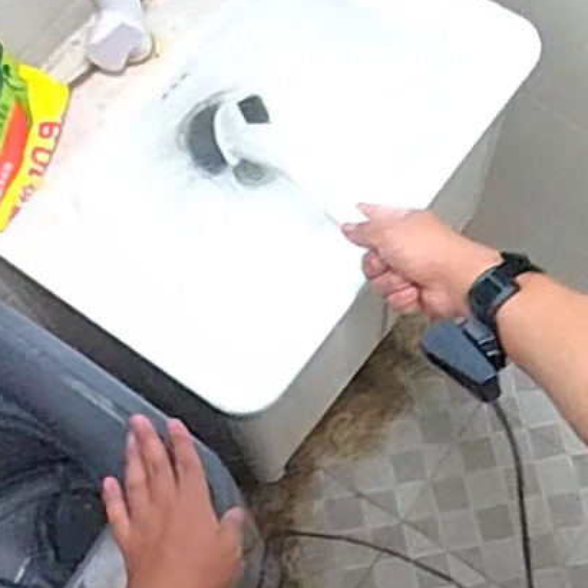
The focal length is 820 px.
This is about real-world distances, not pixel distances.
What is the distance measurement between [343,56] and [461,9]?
0.515ft

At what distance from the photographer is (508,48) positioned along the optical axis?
1053mm

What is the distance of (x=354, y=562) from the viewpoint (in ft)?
5.19

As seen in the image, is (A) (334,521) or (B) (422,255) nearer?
(B) (422,255)

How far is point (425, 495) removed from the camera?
5.396 feet

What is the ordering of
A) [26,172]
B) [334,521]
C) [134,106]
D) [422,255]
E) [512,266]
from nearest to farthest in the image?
[512,266]
[422,255]
[26,172]
[134,106]
[334,521]

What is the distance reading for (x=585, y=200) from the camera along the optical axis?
1.41 meters

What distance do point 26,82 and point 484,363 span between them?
0.64 metres

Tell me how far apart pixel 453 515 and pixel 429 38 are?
958 millimetres

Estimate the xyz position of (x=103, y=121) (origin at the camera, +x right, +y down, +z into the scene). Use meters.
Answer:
(-0.230, -0.206, 1.043)

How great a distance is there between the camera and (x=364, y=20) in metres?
1.10

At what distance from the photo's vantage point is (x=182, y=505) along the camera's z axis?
2.237ft

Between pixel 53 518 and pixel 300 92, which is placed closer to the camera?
pixel 300 92

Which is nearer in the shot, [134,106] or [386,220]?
[386,220]

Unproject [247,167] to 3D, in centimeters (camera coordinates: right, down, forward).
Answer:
(-5.9, -16.0, 109.0)

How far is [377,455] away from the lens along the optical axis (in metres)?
1.69

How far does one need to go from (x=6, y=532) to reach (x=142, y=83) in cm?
69.5

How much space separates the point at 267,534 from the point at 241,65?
0.91 meters

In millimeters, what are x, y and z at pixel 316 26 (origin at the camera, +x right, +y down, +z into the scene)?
(30, -340, 1110)

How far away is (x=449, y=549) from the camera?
1.60 metres

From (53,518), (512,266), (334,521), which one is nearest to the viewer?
(512,266)

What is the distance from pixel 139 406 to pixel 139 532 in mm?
119

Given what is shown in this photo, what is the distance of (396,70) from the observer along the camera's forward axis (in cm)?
110.1
